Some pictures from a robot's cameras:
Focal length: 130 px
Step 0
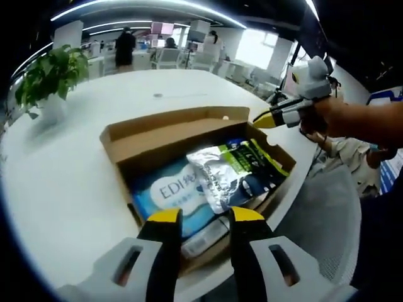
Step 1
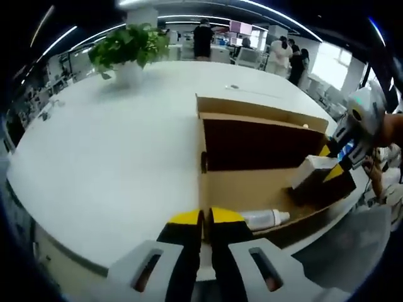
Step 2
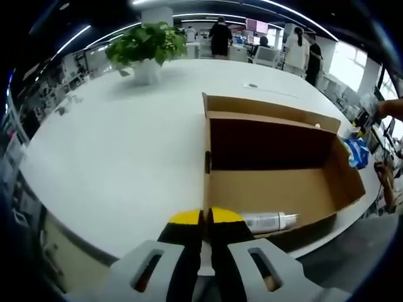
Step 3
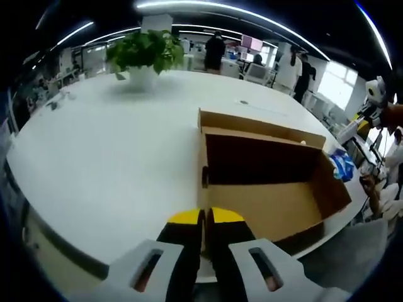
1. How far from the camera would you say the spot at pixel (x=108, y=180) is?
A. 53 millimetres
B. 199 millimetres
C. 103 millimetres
B. 199 millimetres
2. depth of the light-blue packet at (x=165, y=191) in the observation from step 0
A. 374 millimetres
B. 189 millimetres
B. 189 millimetres
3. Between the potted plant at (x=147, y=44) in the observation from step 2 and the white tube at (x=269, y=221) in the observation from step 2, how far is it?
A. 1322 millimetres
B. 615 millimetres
B. 615 millimetres
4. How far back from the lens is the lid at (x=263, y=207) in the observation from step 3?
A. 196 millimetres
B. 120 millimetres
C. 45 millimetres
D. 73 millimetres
A. 196 millimetres
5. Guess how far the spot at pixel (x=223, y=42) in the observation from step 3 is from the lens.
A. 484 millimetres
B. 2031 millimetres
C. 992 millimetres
B. 2031 millimetres
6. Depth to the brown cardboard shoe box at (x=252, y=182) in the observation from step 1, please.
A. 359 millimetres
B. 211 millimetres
B. 211 millimetres
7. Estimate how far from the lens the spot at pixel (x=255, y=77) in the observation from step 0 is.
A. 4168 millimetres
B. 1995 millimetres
A. 4168 millimetres
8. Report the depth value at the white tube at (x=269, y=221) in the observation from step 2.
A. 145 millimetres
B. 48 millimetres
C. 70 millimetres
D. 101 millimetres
A. 145 millimetres
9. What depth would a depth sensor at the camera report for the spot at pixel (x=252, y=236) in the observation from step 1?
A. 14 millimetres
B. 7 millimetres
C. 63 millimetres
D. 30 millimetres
C. 63 millimetres
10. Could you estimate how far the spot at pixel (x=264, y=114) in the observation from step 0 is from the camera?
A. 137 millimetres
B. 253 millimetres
B. 253 millimetres
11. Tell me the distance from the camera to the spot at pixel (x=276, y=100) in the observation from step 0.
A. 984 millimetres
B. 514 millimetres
A. 984 millimetres
